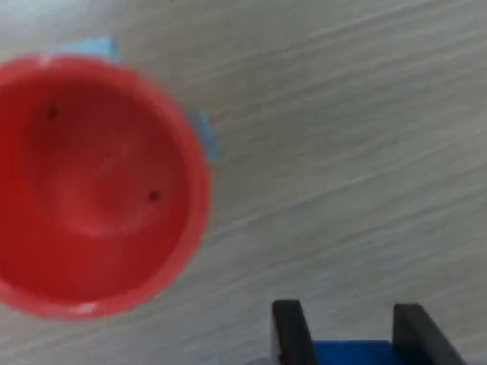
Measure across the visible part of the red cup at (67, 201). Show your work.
Physical span ~ 9.0 cm
Edge pixels: (67, 55), (67, 317)
Span in the image = 317 - 55 = 262 px
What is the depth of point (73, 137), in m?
0.26
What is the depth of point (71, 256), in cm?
25.0
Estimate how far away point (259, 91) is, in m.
0.27
